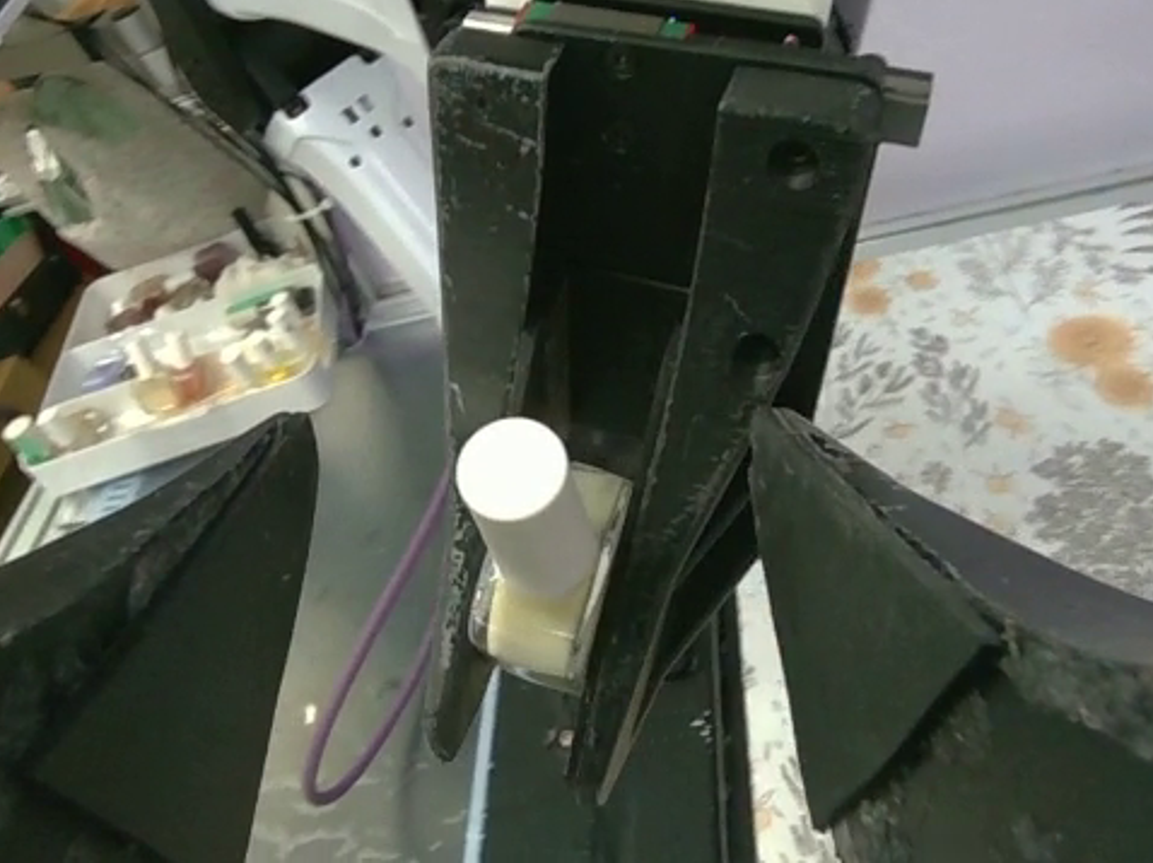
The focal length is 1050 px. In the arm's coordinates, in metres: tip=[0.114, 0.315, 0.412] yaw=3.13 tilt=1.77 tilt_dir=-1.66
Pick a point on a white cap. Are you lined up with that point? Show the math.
White cap: pixel (514, 488)
Spot straight below the gripper: (573, 506)
Offset right in the picture: about -0.003 m
Offset up in the picture: about -0.008 m
Picture right, in the arm's axes = (cos(yaw), sin(yaw)) = (cos(3.13), sin(3.13)) = (-1.000, 0.012)
Picture up, in the arm's axes = (-sin(yaw), cos(yaw)) = (-0.012, -1.000)
Move = offset right * picture right + offset up * picture up = -0.003 * (-1.000, 0.012) + (-0.008) * (-0.012, -1.000) = (0.003, 0.008) m
Target = tip + move = (0.114, 0.315) + (0.003, 0.008) = (0.117, 0.323) m
Length of the move = sqrt(0.003^2 + 0.008^2) = 0.009 m
Lined up (within 0.02 m)? 0.009 < 0.02, so yes
